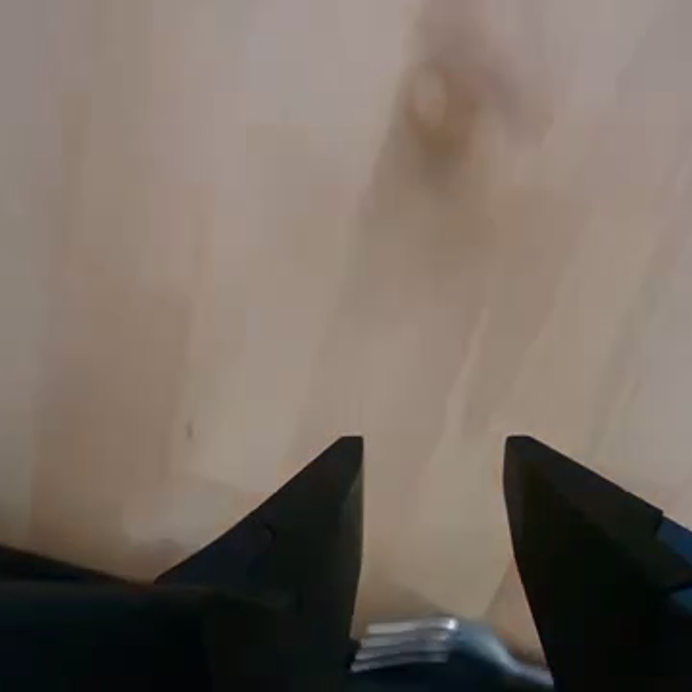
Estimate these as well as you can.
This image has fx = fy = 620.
1. Distance from the end of the fingers to the metal fork, please. Tell me briefly.
The distance separating the metal fork from the fingertips is 17.8 centimeters.
